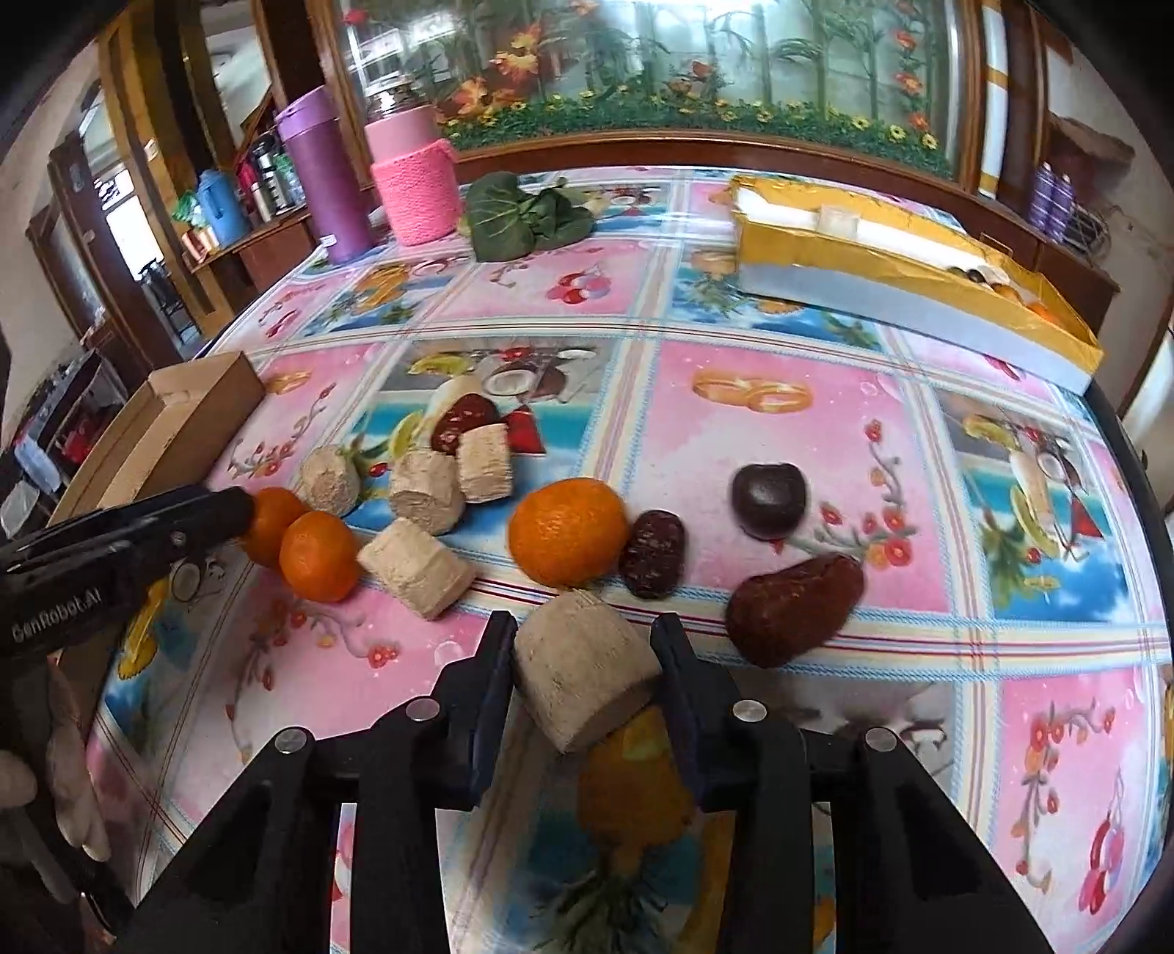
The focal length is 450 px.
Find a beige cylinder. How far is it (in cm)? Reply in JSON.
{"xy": [584, 679], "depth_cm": 9.4}
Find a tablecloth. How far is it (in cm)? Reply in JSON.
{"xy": [771, 441], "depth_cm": 16.7}
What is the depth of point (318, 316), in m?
0.315
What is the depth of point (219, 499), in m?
0.127
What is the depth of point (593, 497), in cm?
12.3
